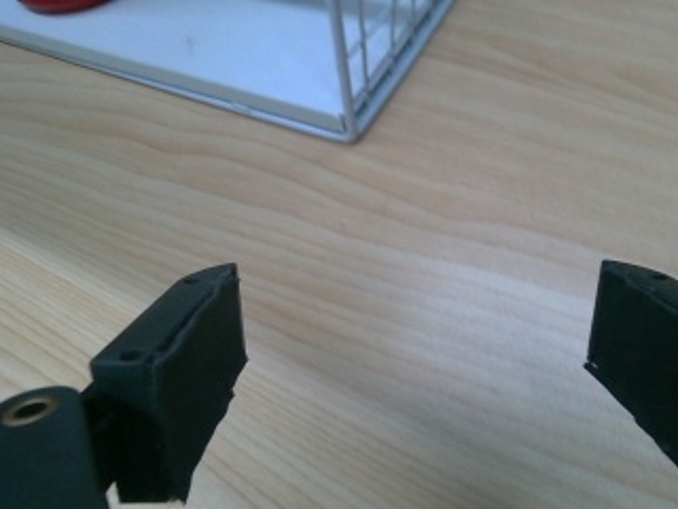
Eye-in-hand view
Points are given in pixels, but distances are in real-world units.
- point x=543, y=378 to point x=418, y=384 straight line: 4.0cm
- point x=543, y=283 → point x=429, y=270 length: 4.1cm
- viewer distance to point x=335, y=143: 21.1cm
